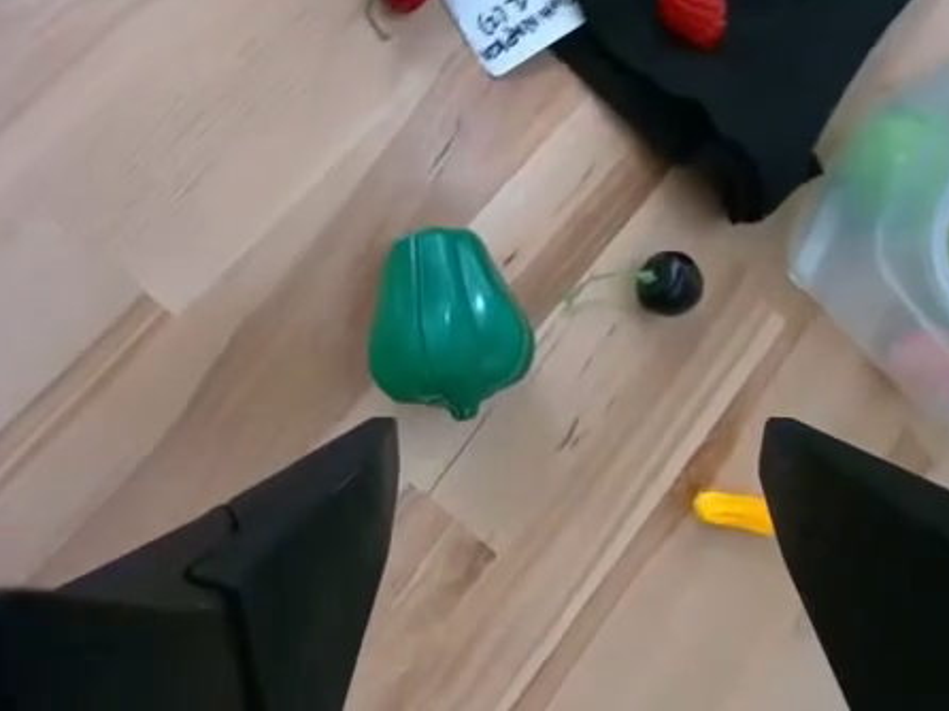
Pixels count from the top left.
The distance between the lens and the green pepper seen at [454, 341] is 19.8 centimetres.
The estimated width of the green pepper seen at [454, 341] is 4.7 centimetres.
